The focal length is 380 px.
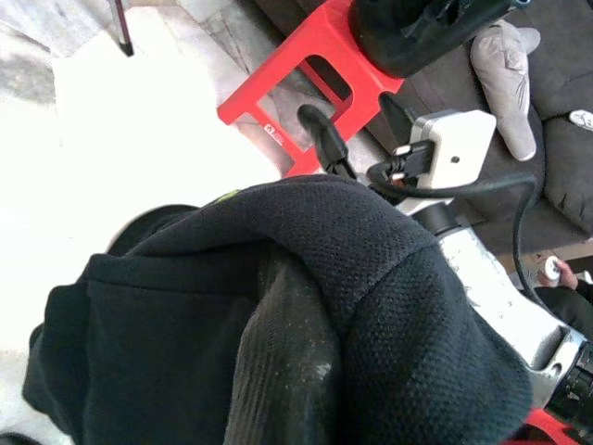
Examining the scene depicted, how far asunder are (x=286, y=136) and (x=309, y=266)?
99.5 centimetres

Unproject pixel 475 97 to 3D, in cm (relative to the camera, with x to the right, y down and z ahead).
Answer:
(51.4, -36.9, 110.6)

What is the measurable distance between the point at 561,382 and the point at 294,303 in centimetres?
26.3

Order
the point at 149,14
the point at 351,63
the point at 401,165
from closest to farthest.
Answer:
1. the point at 401,165
2. the point at 351,63
3. the point at 149,14

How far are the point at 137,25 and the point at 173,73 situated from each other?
0.488 ft

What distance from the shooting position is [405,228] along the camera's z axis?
0.06 m

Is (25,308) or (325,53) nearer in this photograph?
(25,308)

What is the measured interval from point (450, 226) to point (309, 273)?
22.4 cm

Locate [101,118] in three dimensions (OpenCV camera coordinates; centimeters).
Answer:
(-45.9, -24.1, 86.1)

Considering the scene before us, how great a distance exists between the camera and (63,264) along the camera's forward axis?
743 millimetres

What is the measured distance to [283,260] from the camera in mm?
68

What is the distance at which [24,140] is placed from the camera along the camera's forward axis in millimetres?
760

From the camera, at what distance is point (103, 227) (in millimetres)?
803

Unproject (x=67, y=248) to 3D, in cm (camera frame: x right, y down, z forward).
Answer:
(-47.0, 5.2, 75.3)

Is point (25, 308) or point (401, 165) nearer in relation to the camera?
point (401, 165)

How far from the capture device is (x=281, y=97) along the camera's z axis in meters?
1.21

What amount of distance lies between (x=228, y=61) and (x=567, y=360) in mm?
1126

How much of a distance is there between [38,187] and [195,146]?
0.37 meters

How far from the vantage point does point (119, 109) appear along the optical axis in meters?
0.89

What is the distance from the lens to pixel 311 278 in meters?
0.06

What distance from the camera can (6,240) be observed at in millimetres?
699

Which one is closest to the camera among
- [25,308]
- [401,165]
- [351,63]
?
[401,165]

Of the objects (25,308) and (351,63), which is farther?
(351,63)
